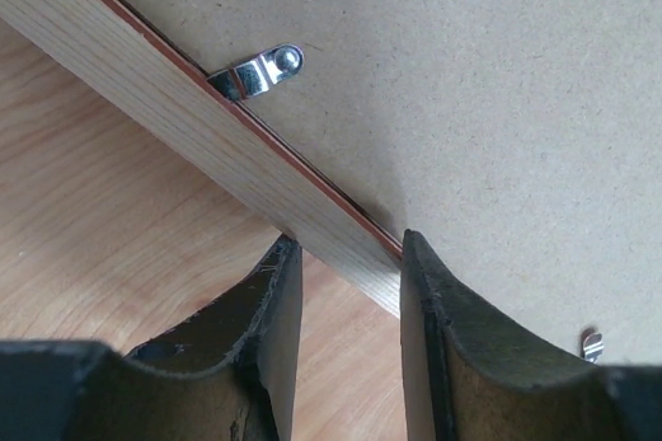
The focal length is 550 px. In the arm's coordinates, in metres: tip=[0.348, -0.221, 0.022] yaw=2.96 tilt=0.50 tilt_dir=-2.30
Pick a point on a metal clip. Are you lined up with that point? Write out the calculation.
Metal clip: pixel (244, 81)
Spot straight below the gripper: (351, 240)
Offset right in the image ≈ -0.025 m
Offset up in the image ≈ 0.044 m
Image right, in the arm's axes = (cos(yaw), sin(yaw)) = (cos(2.96), sin(2.96)) = (-0.984, 0.181)
Image up, in the arm's axes = (-sin(yaw), cos(yaw)) = (-0.181, -0.984)
Move = offset right · image right + offset up · image up = -0.025 · (-0.984, 0.181) + 0.044 · (-0.181, -0.984) = (0.017, -0.048) m
Goal = tip + move = (0.348, -0.221) + (0.017, -0.048) = (0.365, -0.269) m
Length of the move = √(0.017² + (-0.048)²) = 0.051 m
Lined up (within 0.02 m)? 0.051 ≥ 0.02, so no
